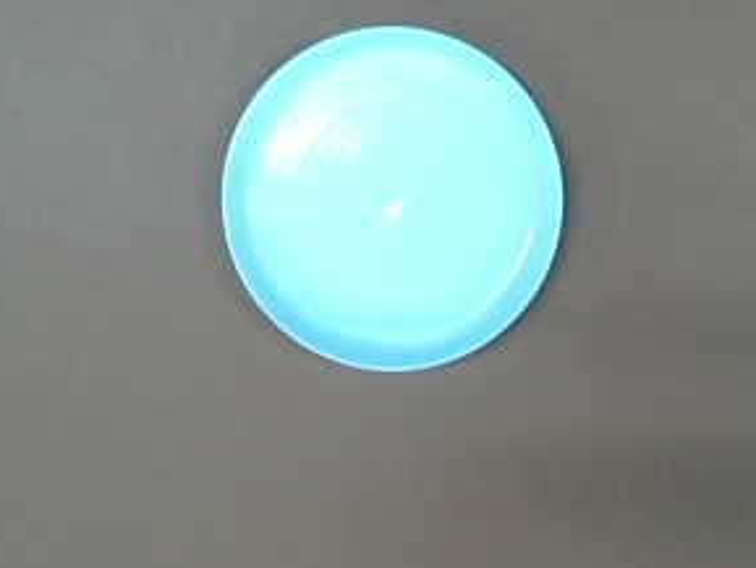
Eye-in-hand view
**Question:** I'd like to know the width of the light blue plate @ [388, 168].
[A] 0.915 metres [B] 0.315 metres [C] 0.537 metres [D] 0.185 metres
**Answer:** D

